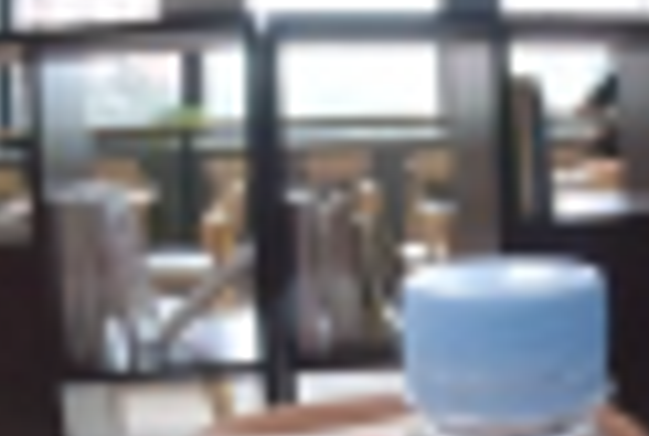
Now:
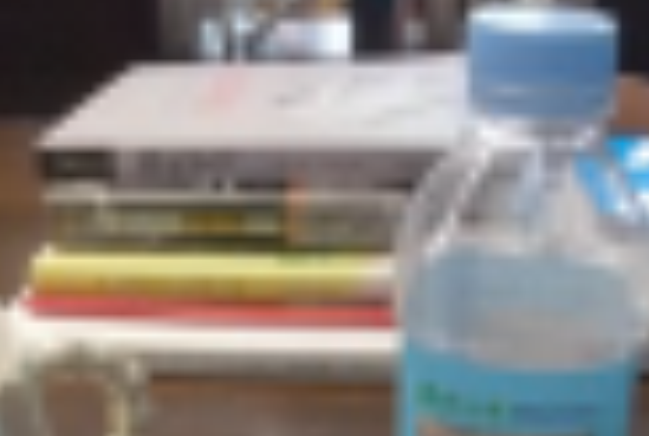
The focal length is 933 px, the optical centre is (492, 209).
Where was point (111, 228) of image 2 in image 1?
out of view
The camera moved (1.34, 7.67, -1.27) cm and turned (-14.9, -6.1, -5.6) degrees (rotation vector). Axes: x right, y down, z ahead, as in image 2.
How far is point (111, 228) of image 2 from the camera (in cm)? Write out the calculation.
Same point in image 1: out of view, so can't triangulate
Depth: about 40.1 cm
